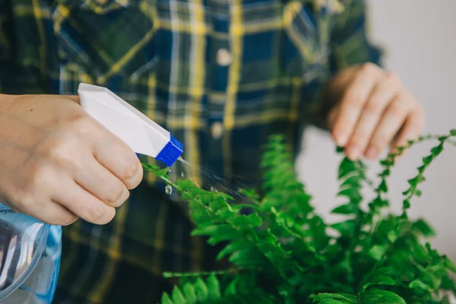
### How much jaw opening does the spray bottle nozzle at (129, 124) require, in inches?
1.0 inches.

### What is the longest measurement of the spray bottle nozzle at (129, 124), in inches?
3.7 inches.

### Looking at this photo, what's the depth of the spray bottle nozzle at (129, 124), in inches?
18.8 inches.

